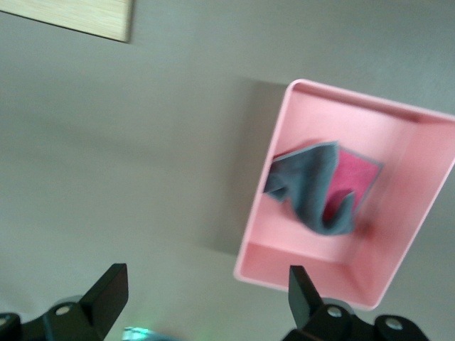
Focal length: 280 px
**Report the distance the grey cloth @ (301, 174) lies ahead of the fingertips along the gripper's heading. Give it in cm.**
That'd be 30.4 cm.

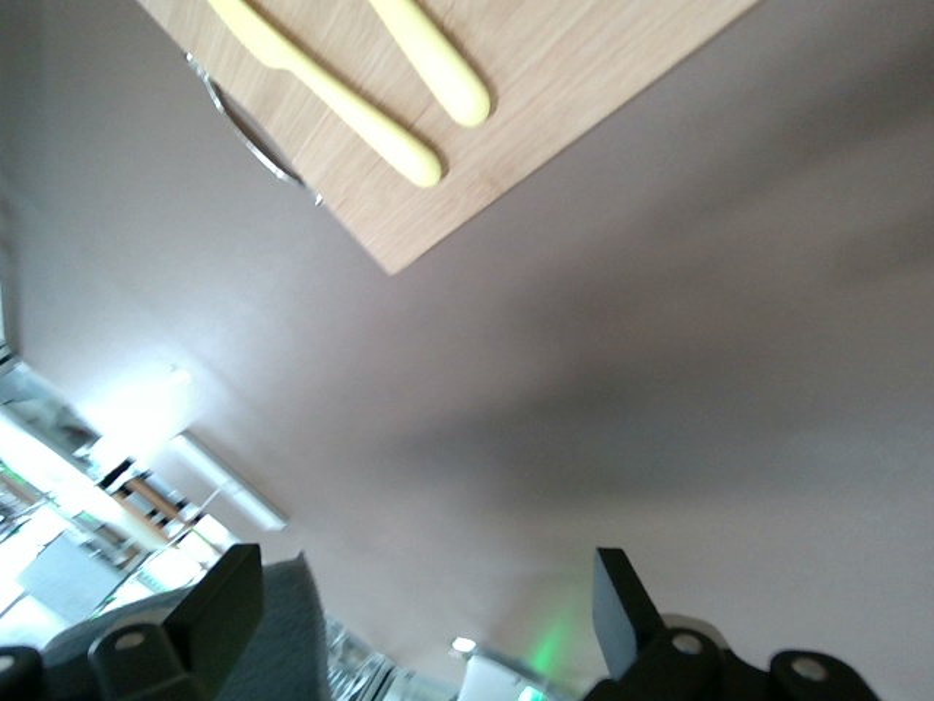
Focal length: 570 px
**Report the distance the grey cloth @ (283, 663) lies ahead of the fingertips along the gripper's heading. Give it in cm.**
That'd be 1.9 cm.

